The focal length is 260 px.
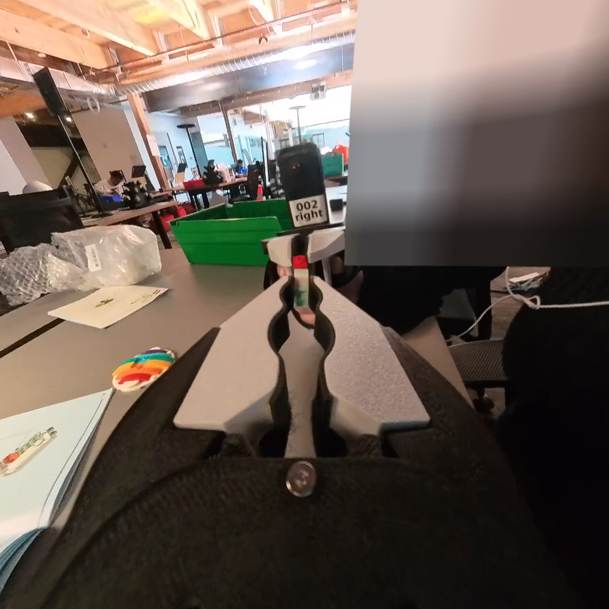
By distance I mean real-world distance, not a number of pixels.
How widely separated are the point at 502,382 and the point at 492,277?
6.16 inches

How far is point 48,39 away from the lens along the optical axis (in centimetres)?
420.4

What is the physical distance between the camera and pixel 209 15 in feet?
14.571

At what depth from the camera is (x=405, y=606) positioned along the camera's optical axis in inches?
1.45

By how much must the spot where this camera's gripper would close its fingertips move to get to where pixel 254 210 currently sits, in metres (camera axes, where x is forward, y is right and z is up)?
(0.542, -0.135, 0.240)

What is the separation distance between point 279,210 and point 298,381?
1.724ft

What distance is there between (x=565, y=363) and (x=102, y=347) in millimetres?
486

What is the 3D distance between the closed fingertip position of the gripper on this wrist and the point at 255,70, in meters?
6.610

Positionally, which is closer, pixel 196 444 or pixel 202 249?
pixel 196 444

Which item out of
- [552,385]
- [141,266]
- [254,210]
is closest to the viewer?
[552,385]

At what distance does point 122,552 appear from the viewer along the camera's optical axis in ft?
0.135

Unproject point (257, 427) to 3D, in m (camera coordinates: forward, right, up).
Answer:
(0.068, -0.013, -0.033)

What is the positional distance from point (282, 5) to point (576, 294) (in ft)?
21.183

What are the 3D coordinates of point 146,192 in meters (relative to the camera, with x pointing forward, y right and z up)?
(3.145, -1.947, 1.376)

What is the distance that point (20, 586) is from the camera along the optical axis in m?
0.143

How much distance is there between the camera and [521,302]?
64.89 inches

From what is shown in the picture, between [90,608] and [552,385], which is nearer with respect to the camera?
[90,608]

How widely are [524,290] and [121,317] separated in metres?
2.314

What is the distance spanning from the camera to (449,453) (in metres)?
0.058

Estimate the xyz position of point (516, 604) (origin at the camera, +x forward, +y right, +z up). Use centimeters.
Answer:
(3.7, 3.1, -4.3)

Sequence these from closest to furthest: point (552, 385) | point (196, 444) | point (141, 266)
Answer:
point (196, 444)
point (552, 385)
point (141, 266)

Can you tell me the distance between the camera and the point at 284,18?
157.97 inches

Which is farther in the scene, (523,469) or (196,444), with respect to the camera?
(523,469)

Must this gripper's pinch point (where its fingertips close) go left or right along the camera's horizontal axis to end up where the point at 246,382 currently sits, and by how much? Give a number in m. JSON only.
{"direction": "left", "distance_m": 0.017}

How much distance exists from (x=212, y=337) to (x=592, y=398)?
0.738 feet

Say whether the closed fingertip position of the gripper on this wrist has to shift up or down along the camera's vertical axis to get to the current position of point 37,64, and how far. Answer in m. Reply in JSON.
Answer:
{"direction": "up", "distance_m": 4.158}

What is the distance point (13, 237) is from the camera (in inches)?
58.03
